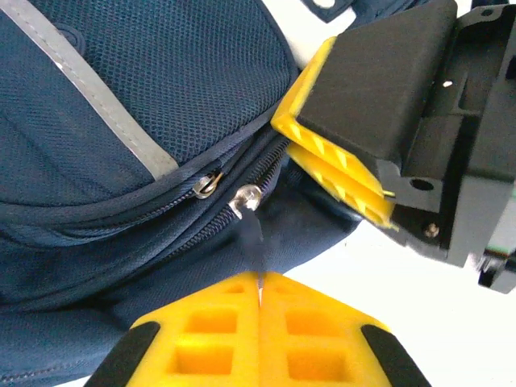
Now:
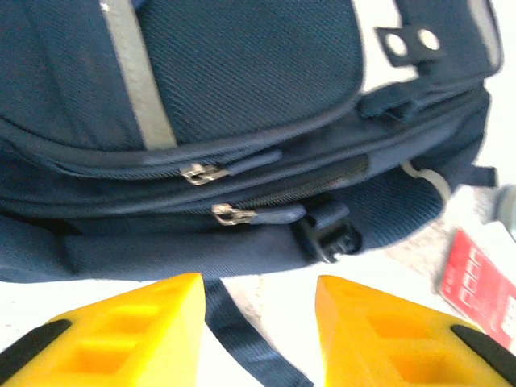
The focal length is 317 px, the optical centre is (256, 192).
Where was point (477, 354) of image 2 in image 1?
on the gripper
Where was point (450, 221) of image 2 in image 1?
hidden
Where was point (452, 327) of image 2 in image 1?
on the gripper
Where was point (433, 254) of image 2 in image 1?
hidden
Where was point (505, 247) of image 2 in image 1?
out of view
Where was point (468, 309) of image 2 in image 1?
out of view
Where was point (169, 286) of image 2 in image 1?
on the gripper
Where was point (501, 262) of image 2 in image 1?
out of view
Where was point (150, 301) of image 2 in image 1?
on the gripper
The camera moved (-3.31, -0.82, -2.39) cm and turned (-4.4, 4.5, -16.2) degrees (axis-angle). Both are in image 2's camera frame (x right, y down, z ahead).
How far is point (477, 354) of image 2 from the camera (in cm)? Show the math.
Same point in image 1: it moves with the camera, so can't triangulate
Depth ≈ 5.6 cm
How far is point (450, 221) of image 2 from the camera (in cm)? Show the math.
Same point in image 1: hidden, so can't triangulate
Depth ≈ 34.4 cm
